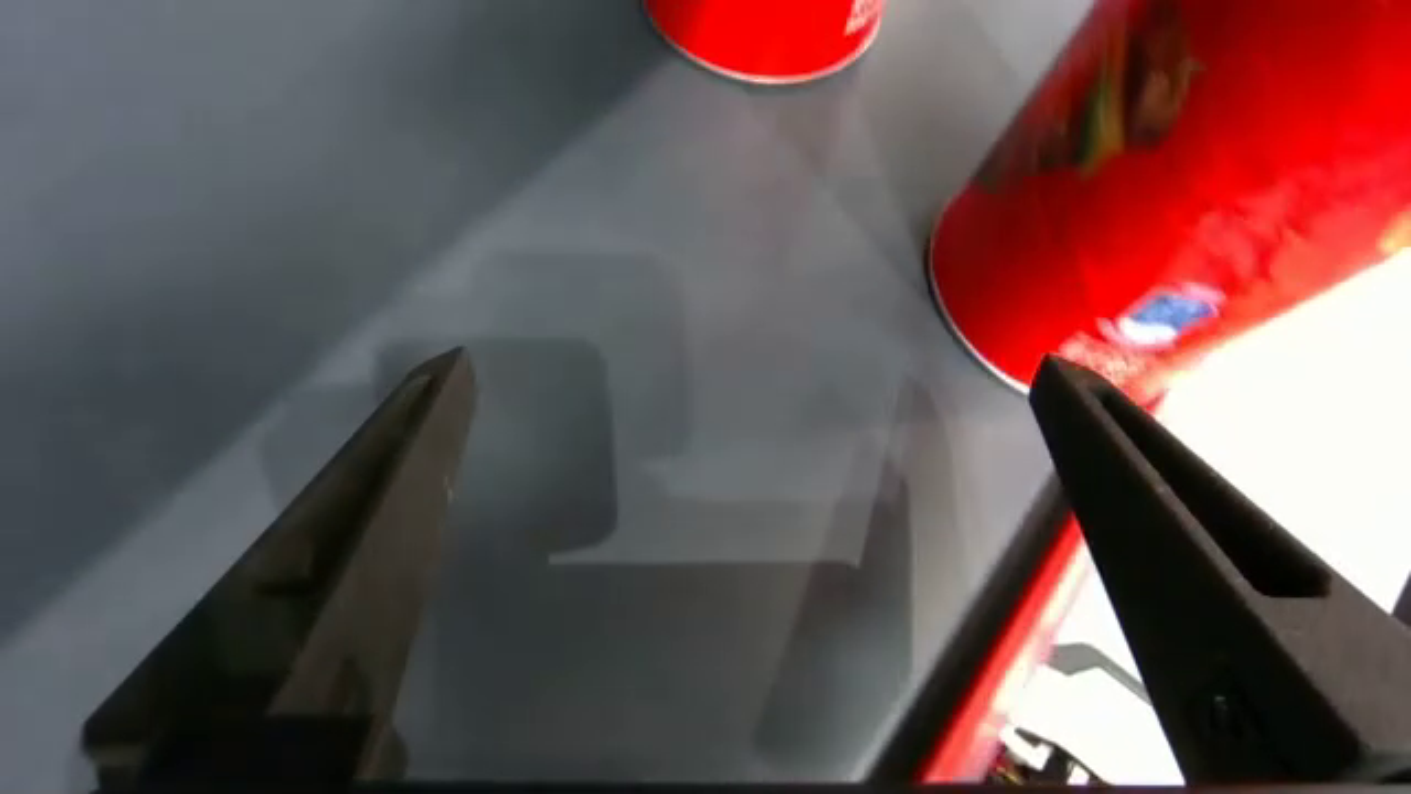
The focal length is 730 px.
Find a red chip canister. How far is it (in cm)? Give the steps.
Position in the image: (757, 40)
Edge pixels: (669, 41), (871, 41)
Span in the image = 871 - 669 = 202 px
Physical span ~ 5.3 cm
Distance = focal length * physical span / span in the image = 730 * 5.3 / 202 = 19.2 cm
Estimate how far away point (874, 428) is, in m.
0.159
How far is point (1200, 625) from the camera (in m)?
0.083
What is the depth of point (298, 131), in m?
0.175
